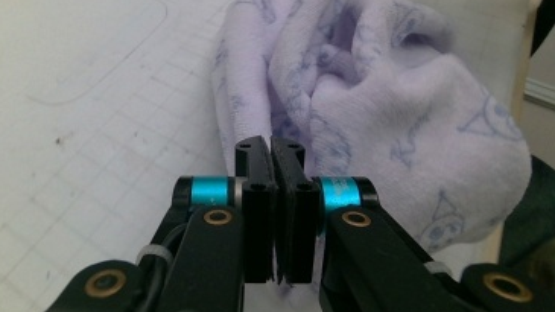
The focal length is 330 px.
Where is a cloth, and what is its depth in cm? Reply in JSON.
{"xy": [339, 76], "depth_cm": 16.6}
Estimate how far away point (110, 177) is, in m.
0.208
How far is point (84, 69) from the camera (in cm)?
26.1
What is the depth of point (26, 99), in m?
0.244
